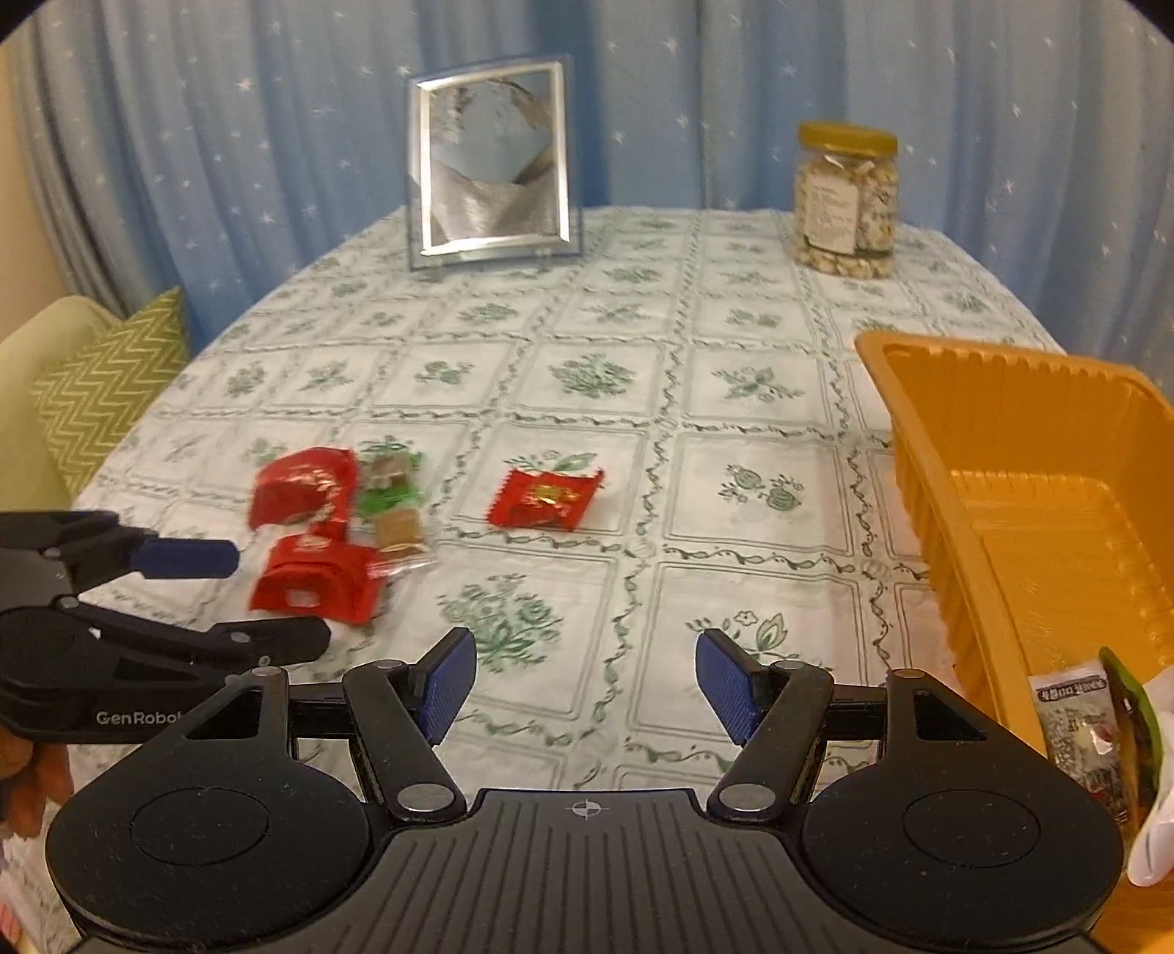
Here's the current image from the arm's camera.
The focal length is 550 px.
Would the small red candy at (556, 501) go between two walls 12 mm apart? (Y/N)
N
